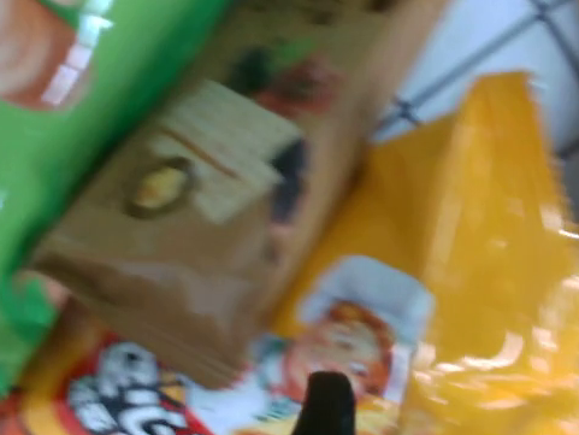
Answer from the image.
> How far is the orange bag at pixel (472, 310) from where the picture was taken?
Around 153 mm.
> Need the closer of pixel (478, 375) and pixel (571, 177) to the camera.
Going with pixel (478, 375).
> Quick sanity check: pixel (361, 240) more than 200 mm out from the camera? Return a boolean.
False
> From the camera, how far is pixel (455, 159)?
It's 141 mm away.
> Is it the case that pixel (530, 64) lies farther from the camera than pixel (500, 236)? Return a boolean.
True
